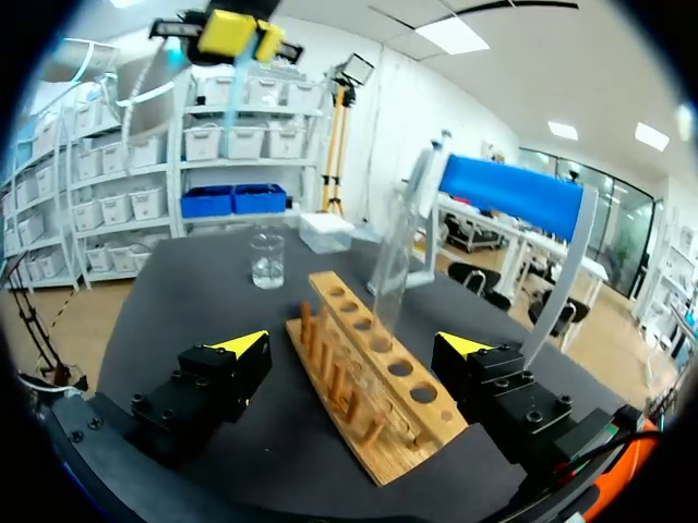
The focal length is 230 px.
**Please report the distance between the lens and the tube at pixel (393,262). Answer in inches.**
Measured from the camera, the tube at pixel (393,262) is 6.1 in away.

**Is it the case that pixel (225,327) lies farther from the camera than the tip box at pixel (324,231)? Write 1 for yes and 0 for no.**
0

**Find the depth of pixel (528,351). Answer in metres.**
In camera coordinates, pixel (528,351) has a depth of 0.188 m.

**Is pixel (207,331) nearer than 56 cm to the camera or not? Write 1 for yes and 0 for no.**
1

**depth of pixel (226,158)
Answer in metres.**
The estimated depth of pixel (226,158) from the camera is 1.387 m.

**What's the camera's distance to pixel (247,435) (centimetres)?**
From where the picture was taken, pixel (247,435) is about 15.2 cm away.

